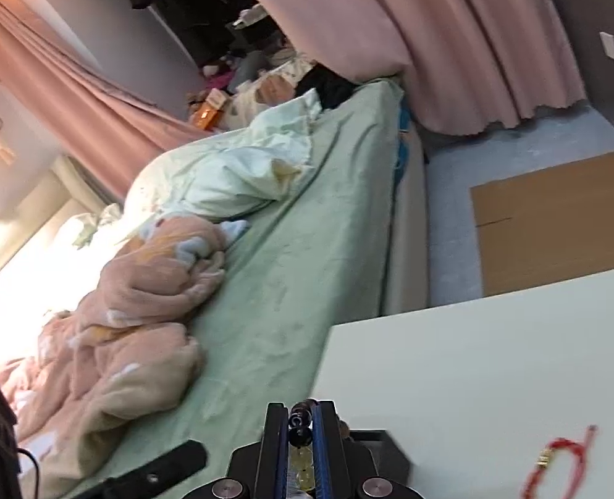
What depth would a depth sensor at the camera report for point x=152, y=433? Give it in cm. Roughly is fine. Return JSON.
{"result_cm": 43}
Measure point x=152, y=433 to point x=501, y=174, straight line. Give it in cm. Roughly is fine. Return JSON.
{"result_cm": 134}
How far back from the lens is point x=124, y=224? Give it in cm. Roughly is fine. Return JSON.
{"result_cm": 181}
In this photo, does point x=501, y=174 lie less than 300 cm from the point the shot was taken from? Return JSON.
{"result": true}
